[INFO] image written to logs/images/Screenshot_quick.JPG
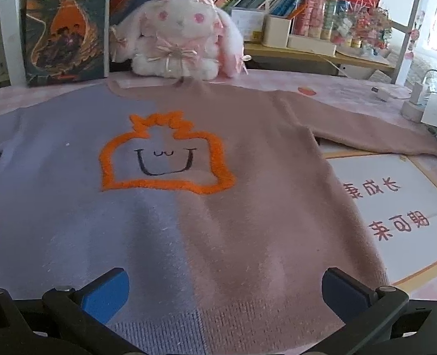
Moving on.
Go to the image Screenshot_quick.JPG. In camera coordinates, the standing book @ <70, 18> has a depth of 44.7 centimetres.
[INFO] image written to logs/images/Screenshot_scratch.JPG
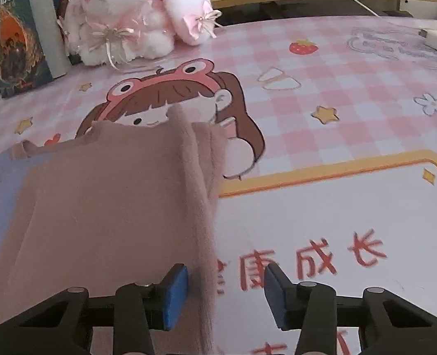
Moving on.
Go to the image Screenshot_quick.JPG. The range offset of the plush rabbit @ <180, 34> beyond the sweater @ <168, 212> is 23.2 centimetres.
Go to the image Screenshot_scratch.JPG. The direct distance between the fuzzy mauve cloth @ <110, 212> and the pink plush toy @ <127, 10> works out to 29.3 centimetres.
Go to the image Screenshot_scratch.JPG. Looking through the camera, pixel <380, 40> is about 35.4 centimetres away.
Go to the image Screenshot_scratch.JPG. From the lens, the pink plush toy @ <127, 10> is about 35.2 centimetres away.
